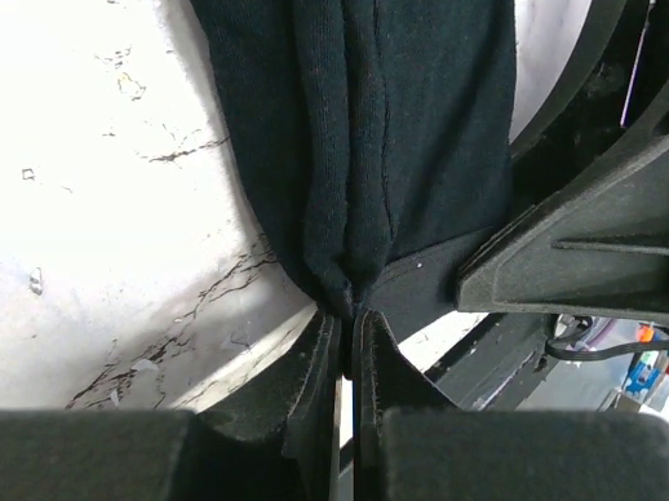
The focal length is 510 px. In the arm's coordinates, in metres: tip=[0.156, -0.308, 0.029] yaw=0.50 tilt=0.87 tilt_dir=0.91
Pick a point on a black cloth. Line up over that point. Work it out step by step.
Black cloth: at (364, 54)
Spot straight below the gripper: (310, 297)
Offset right in the image ~ 0.000 m
Offset up in the image ~ 0.075 m
Image right, in the arm's axes = (cos(yaw), sin(yaw)) = (cos(0.50), sin(0.50)) = (0.878, 0.479)
Image up, in the arm's axes = (-sin(yaw), cos(yaw)) = (-0.479, 0.878)
Move = offset right * image right + offset up * image up = 0.000 * (0.878, 0.479) + 0.075 * (-0.479, 0.878) = (-0.036, 0.066) m
Target = tip + move = (0.156, -0.308) + (-0.036, 0.066) = (0.120, -0.242) m
Distance to move = sqrt((-0.036)**2 + 0.066**2) = 0.075 m
Lined up to begin with (within 0.02 m)? 0.075 >= 0.02, so no
